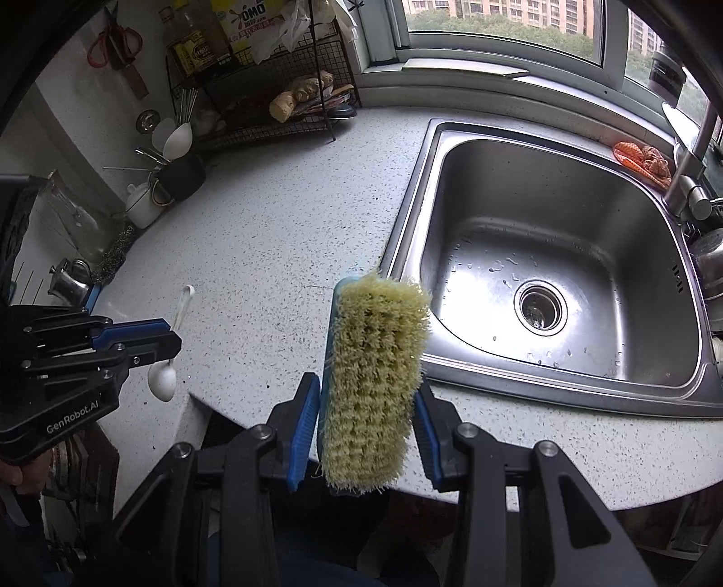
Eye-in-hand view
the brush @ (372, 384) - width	3.6 cm
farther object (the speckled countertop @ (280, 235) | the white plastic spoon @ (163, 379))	The speckled countertop
